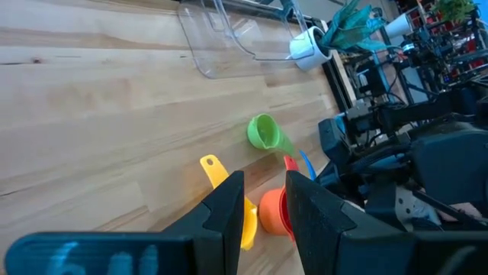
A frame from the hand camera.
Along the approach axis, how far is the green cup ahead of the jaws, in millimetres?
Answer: 360
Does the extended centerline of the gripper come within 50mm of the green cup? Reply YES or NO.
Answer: NO.
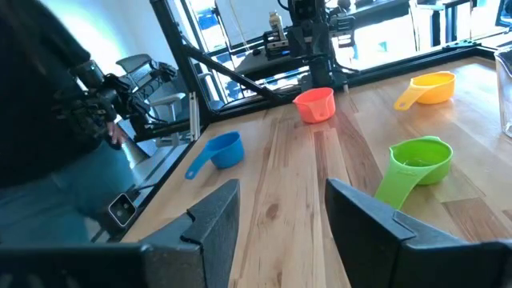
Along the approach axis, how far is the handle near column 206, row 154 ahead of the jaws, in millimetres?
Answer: 357
